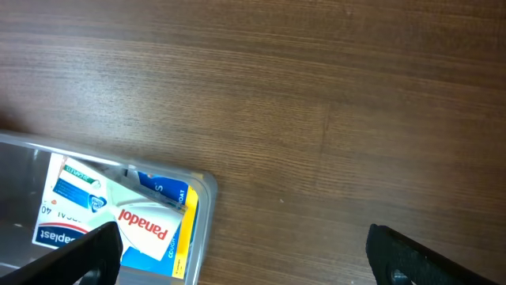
1. Looking at the image, how far left or right of the fingertips is the container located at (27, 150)?
Laterally, the container lies away from the gripper tips by 27.4 centimeters left.
2. How far does the arm still need to advance before the fingertips are even with the container?
The forward offset of the container from the gripper's fingertips along the approach axis is 20.4 centimeters.
